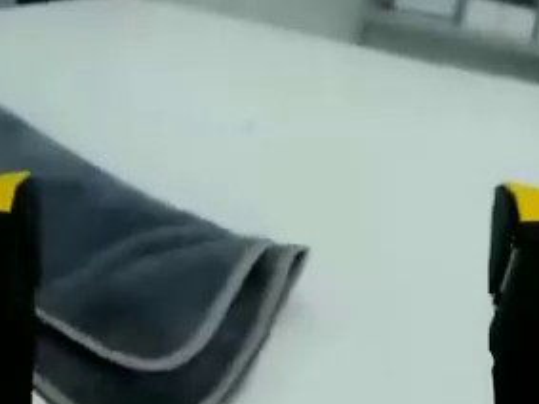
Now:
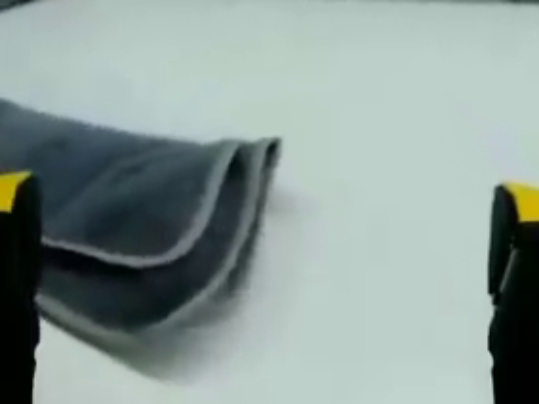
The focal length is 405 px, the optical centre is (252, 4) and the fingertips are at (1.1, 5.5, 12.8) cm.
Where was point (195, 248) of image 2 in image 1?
[195, 360]
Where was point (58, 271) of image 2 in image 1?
[51, 347]
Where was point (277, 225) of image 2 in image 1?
[283, 331]
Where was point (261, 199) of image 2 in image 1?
[275, 314]
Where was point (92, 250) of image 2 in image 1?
[86, 339]
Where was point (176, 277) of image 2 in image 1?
[170, 386]
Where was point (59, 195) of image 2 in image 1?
[64, 259]
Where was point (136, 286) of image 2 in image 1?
[129, 385]
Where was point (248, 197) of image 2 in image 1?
[262, 312]
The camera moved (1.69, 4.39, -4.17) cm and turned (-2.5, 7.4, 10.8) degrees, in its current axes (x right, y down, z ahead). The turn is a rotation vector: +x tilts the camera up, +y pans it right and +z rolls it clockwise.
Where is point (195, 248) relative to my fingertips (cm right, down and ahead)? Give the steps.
In image 1: (195, 360)
Lens distortion: too large to triangulate
Depth ≈ 19.3 cm
Right of the camera ≈ -3.2 cm
Down from the camera ≈ 13.5 cm
From the fingertips = (right, down, depth) − fingertips = (-3.2, 13.5, 19.3) − (1.1, 5.5, 12.8) = (-4.3, 8.0, 6.5) cm
Between the fingers? no
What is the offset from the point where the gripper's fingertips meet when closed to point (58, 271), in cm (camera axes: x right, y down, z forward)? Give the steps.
In image 1: (51, 347)
Lens distortion: too large to triangulate
Depth ≈ 17.6 cm
Right of the camera ≈ -11.3 cm
Down from the camera ≈ 15.4 cm
From the fingertips = (right, down, depth) − fingertips = (-11.3, 15.4, 17.6) − (1.1, 5.5, 12.8) = (-12.4, 9.9, 4.8) cm
Between the fingers? no
